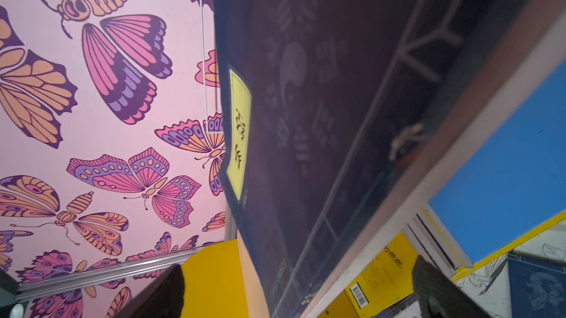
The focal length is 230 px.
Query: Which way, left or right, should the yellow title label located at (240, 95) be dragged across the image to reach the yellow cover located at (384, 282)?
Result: Right.
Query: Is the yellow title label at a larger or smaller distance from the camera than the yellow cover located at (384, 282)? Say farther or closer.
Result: Closer.
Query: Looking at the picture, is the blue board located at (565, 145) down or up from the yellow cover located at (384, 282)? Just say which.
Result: Up.
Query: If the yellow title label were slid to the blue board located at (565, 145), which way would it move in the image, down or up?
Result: Down.
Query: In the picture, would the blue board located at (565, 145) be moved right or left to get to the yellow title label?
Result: Left.
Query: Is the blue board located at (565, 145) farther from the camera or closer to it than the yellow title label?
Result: Farther.
